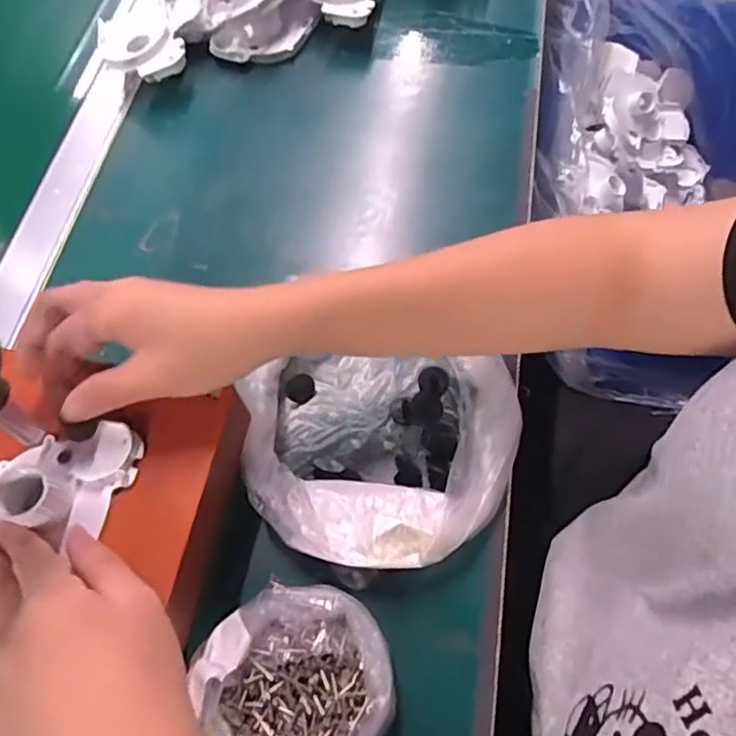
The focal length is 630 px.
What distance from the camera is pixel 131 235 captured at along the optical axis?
502 mm

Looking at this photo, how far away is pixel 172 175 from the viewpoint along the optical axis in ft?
1.730

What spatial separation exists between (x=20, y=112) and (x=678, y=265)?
1.065 meters

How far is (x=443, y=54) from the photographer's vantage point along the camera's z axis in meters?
0.560

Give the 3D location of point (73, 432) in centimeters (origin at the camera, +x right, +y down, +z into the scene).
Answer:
(-14.9, 3.3, 32.8)

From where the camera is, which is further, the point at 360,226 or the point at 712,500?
the point at 360,226

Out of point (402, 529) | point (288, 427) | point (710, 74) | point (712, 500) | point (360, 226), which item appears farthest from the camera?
point (710, 74)

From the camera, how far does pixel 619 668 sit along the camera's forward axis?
0.276 meters

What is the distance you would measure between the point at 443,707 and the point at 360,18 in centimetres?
53.0

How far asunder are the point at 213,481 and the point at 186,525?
4.5cm

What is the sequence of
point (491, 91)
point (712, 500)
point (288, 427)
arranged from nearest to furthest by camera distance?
1. point (712, 500)
2. point (288, 427)
3. point (491, 91)

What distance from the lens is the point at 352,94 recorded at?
55.5 centimetres

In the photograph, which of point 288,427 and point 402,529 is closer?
point 402,529

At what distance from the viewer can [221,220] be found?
494 mm

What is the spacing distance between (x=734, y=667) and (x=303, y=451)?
261 mm

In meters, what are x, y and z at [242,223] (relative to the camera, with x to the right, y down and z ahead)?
(-0.095, -0.110, 0.491)

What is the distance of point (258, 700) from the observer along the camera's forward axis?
1.075 ft

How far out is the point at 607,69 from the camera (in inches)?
32.47

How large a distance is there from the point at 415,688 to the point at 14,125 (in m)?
1.076

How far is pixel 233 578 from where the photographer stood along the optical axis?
36.1cm

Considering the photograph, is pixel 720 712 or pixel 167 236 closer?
pixel 720 712

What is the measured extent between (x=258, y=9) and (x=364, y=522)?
438 millimetres

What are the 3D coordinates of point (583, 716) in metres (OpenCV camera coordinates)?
(0.096, 0.156, 0.275)
